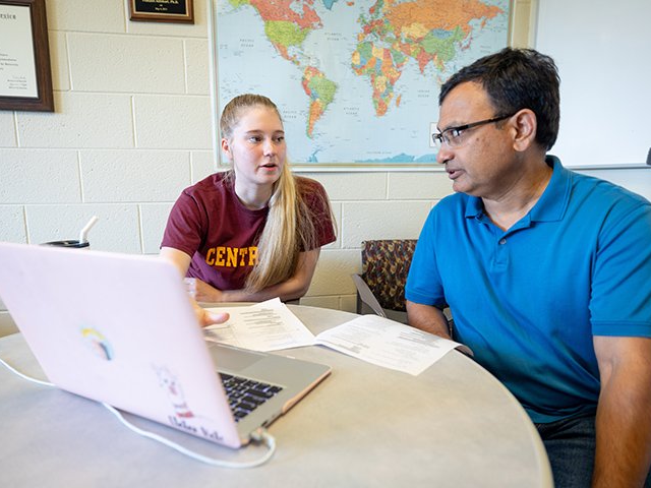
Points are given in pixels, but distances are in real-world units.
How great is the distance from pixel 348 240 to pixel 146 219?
3.10ft

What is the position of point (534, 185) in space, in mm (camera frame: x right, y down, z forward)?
(511, -143, 1085)

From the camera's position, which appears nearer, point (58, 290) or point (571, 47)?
point (58, 290)

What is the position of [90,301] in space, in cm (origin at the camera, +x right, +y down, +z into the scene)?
(-27, 7, 51)

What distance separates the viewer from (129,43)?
73.7 inches

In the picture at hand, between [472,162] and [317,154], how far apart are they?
44.7 inches

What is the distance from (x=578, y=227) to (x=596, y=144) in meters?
1.13

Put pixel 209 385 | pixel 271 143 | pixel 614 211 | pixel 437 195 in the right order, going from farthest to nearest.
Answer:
pixel 437 195 → pixel 271 143 → pixel 614 211 → pixel 209 385

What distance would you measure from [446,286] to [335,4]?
1482 mm

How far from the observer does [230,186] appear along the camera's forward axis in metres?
1.65

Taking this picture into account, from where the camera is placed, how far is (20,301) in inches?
23.9

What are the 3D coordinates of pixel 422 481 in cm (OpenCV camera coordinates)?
(11, 27, 51)

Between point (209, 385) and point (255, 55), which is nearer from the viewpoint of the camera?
point (209, 385)

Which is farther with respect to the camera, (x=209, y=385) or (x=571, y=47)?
(x=571, y=47)

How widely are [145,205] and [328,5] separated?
1216 millimetres

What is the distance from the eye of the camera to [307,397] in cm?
70

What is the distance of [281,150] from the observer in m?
1.58

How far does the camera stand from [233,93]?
6.54ft

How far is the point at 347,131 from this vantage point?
84.1 inches

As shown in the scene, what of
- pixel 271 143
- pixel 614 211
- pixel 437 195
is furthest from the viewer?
pixel 437 195

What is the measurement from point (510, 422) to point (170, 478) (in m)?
0.46

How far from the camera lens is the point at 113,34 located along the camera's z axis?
73.0 inches

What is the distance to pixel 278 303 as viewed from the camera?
1204mm
